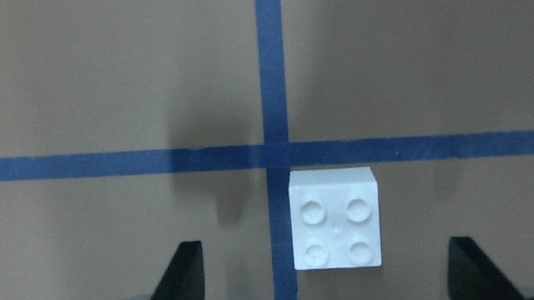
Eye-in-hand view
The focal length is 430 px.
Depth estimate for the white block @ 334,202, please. 153 mm.
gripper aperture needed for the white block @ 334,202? 31 mm.
